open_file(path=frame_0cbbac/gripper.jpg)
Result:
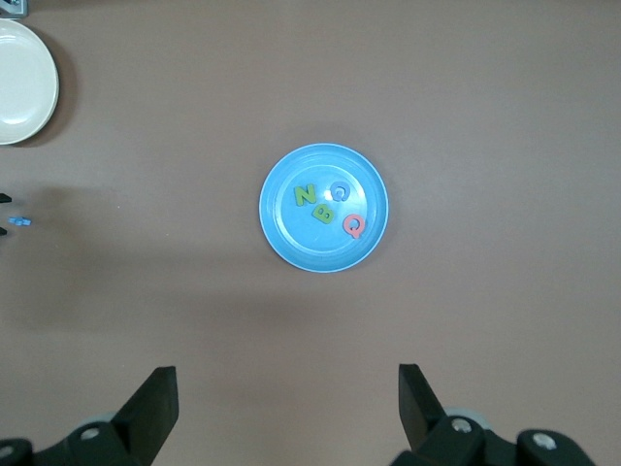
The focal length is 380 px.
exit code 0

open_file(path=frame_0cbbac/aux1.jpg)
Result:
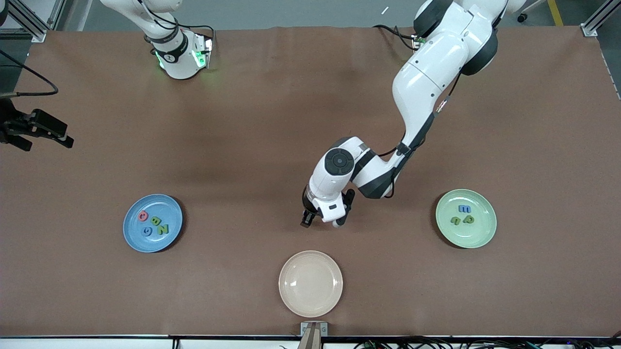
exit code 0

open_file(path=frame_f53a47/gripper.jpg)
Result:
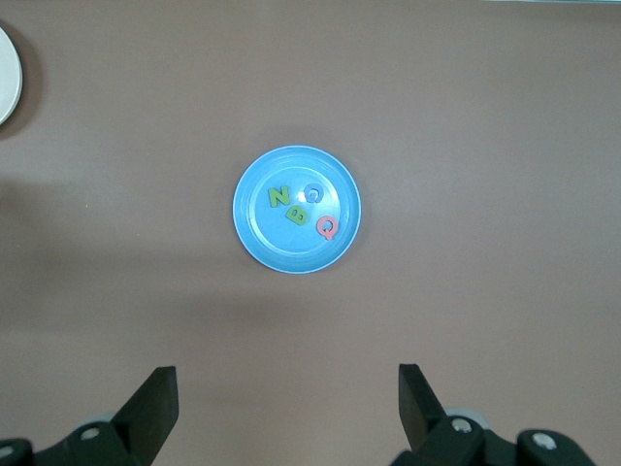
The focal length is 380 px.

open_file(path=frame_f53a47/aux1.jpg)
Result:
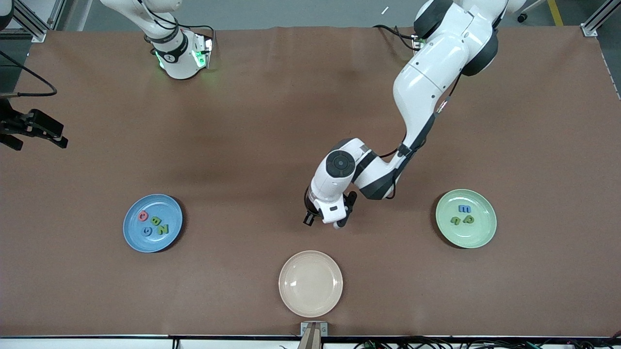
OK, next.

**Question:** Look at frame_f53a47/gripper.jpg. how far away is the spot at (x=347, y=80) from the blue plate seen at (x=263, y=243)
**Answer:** 0.291 metres

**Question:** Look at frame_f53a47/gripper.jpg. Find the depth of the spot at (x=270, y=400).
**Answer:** 0.620 metres

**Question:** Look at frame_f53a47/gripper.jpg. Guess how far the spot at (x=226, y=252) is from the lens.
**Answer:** 0.609 metres

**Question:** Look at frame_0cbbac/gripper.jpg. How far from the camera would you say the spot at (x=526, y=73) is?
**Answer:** 0.567 metres

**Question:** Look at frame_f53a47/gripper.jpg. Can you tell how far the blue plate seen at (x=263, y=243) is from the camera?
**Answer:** 0.599 metres

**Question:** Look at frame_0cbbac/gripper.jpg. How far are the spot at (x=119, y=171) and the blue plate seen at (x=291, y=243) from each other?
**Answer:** 0.314 metres

